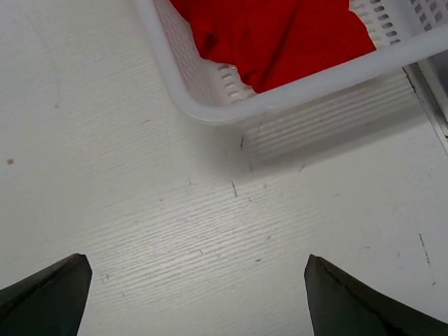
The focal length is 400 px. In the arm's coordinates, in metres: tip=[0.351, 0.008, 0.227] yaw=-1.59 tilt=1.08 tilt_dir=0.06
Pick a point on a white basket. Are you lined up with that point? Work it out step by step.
White basket: at (296, 97)
Where the gripper would land, going straight down: (238, 286)
Gap right in the picture ≈ 0.047 m
Gap up in the picture ≈ 0.123 m
Picture right, in the arm's axes = (cos(yaw), sin(yaw)) = (cos(-1.59), sin(-1.59)) = (-0.019, -1.000)
Picture up, in the arm's axes = (-sin(yaw), cos(yaw)) = (1.000, -0.019)
Move = gap right * picture right + gap up * picture up = 0.047 * (-0.019, -1.000) + 0.123 * (1.000, -0.019) = (0.122, -0.049) m
Target = tip + move = (0.351, 0.008) + (0.122, -0.049) = (0.473, -0.041) m
Distance to move = sqrt(0.122^2 + (-0.049)^2) = 0.131 m
Lined up (within 0.02 m)? 0.131 >= 0.02, so no
